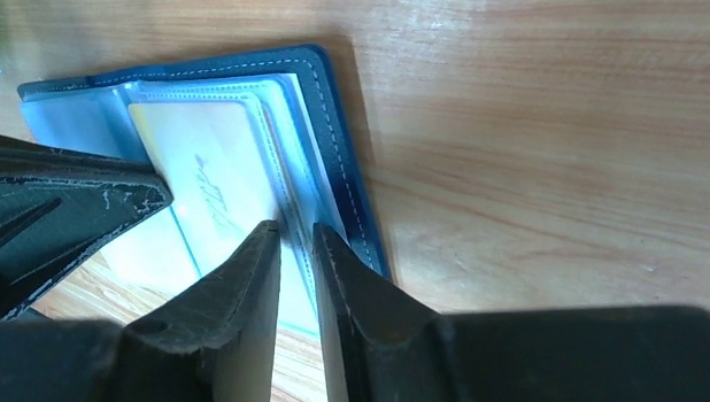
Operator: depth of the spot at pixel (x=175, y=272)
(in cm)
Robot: 20.8 centimeters
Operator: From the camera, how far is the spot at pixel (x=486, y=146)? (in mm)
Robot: 117 millimeters
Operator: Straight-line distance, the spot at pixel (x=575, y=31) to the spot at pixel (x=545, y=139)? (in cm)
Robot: 2.3 centimeters
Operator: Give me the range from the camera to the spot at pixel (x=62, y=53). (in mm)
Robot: 182 millimeters
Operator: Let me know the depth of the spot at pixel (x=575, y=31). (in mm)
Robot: 96 millimeters
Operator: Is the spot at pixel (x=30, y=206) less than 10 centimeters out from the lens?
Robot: no
